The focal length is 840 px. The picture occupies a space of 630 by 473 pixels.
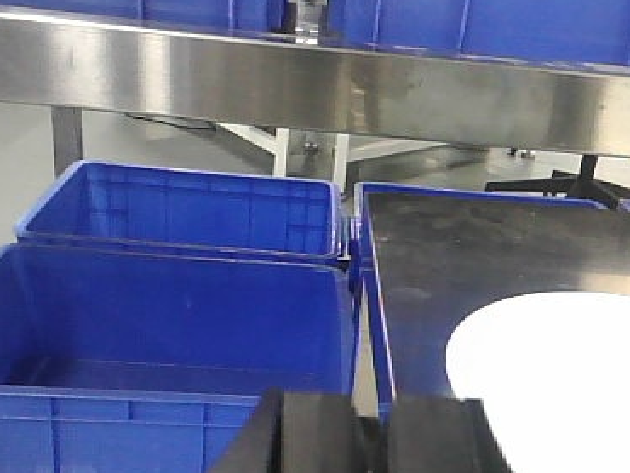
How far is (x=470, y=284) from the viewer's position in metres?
0.478

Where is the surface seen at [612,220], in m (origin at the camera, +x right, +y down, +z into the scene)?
(0.210, -0.011, 0.590)

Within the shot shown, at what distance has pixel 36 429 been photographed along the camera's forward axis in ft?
2.530

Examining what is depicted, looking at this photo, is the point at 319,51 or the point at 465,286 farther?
the point at 319,51

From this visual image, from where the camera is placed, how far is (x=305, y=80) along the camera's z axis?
1.795ft

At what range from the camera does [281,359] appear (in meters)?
1.078

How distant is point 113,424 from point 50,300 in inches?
12.64

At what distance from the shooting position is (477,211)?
578 mm

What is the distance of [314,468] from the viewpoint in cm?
9.8

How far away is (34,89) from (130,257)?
19.19 inches

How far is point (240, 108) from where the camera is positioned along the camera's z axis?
1.818 ft

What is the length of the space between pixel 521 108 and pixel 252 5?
203 mm

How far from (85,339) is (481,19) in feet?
2.189

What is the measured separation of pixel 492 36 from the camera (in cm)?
62.6

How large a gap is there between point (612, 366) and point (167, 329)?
0.740m

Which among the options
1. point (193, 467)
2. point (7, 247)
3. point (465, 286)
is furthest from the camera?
point (7, 247)

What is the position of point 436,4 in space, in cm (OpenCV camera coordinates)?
(8.9, -16.9, 61.8)

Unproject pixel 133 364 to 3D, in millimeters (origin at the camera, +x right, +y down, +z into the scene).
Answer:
(-228, 163, 1068)

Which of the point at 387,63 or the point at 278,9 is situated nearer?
the point at 387,63

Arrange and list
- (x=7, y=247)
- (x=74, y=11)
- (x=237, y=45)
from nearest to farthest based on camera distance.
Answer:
(x=237, y=45)
(x=74, y=11)
(x=7, y=247)

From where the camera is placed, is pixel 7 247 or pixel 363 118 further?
pixel 7 247

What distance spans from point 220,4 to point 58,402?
385 mm

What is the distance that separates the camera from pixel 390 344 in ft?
1.339
